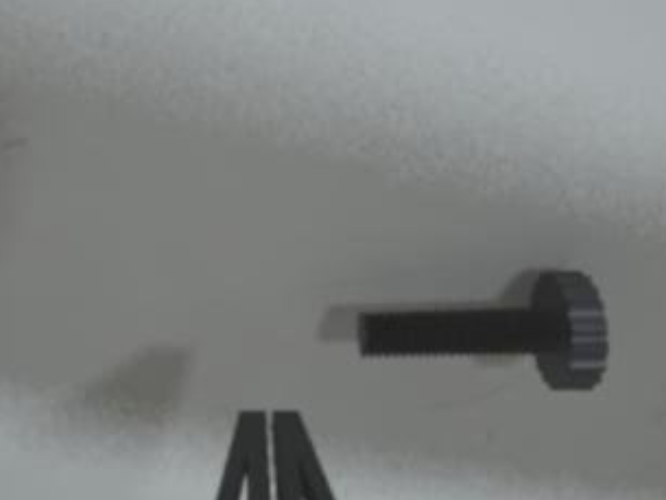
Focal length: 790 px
Operator: Of the bolt at (542, 330) and pixel (365, 483), which has the smaller depth?
Robot: the bolt at (542, 330)
Operator: Find the distance between pixel (44, 453) and the camera. I need it in cm.
Robot: 24.1 cm
Operator: Report the point-to-point distance between pixel (365, 483) and pixel (44, 453). I need it in cm.
Robot: 10.4 cm
Operator: depth from camera for pixel (361, 92)
I need it in cm.
Robot: 17.1 cm
Operator: Could you tell me how far apart the bolt at (542, 330) and pixel (568, 479) really are (cm)?
Robot: 9.4 cm
Operator: Along the viewing direction, how far away is pixel (638, 319) (cm)?
Robot: 22.4 cm
Operator: If I'm looking through this camera, how far away is pixel (632, 453) (cm)?
Robot: 26.2 cm
Operator: Please give distance of pixel (638, 319) from pixel (632, 453). I need it in cm.
Robot: 5.9 cm
